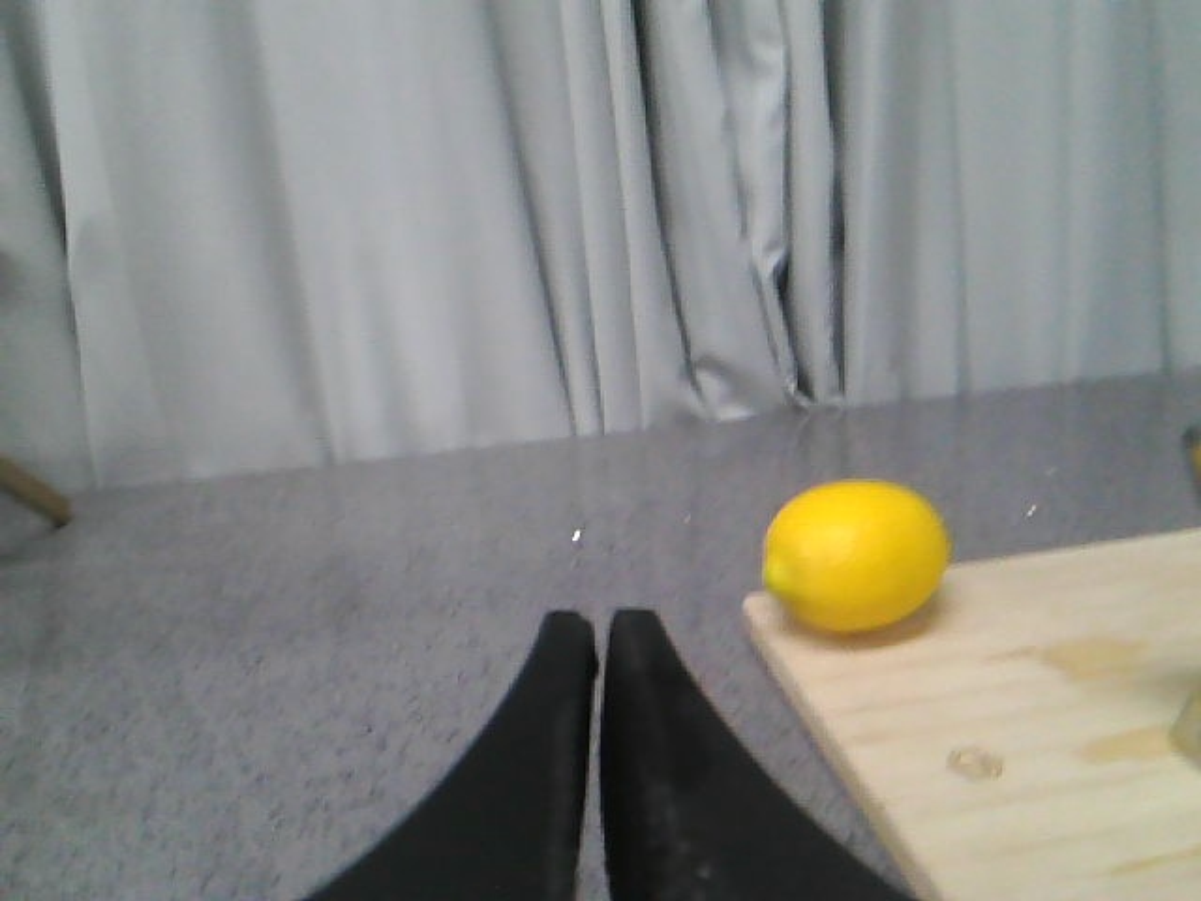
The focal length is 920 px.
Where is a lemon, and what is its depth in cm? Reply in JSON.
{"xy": [856, 552], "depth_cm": 37.8}
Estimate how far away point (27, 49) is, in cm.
64.3
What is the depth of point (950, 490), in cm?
59.5
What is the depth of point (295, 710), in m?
0.420
